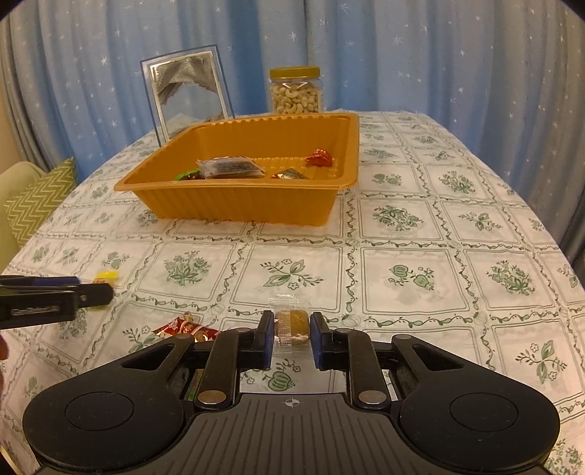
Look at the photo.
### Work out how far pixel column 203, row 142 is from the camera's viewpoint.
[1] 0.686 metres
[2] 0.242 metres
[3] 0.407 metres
3

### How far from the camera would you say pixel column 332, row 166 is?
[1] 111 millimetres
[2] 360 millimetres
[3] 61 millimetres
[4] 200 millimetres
2

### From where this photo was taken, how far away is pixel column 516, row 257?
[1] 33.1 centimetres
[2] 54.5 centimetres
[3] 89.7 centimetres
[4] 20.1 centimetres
4

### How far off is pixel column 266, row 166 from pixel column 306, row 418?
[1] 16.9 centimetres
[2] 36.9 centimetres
2

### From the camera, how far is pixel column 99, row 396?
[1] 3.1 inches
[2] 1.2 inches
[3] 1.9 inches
3

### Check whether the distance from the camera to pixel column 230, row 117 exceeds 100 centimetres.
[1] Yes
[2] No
2

